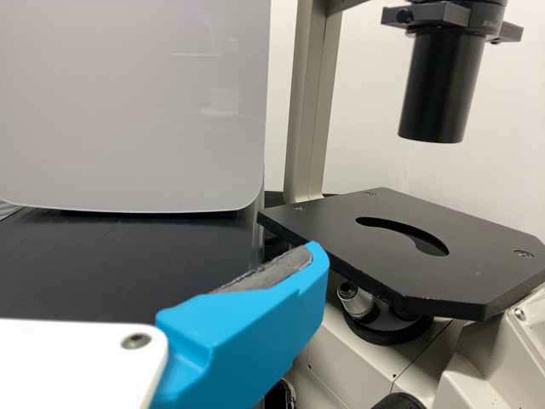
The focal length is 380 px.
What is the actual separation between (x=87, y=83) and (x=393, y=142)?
60.2 cm

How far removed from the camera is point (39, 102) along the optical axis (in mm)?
461

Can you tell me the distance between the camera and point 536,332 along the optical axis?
28.0cm

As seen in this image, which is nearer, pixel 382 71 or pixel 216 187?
pixel 216 187

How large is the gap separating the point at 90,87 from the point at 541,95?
2.277 feet

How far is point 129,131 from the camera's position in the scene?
476 millimetres

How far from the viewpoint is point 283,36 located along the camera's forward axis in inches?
33.20

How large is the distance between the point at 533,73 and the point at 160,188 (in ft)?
2.084

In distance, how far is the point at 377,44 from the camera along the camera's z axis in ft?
2.566

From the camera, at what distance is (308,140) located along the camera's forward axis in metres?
0.482

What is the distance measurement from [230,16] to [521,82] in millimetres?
527

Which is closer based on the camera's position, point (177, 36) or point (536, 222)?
point (177, 36)

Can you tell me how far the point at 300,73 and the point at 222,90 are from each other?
0.094m

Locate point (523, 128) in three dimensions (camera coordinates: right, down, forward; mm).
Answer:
(438, -132, 673)

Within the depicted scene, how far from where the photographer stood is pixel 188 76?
1.487 ft

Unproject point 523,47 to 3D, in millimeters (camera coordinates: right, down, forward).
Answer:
(424, -265, 649)

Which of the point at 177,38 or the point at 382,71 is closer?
the point at 177,38

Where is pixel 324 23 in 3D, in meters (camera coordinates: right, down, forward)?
(0.059, -0.204, 0.436)

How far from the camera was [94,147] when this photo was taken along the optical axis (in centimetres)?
48.3

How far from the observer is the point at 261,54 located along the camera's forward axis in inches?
17.45

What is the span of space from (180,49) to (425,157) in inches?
22.35
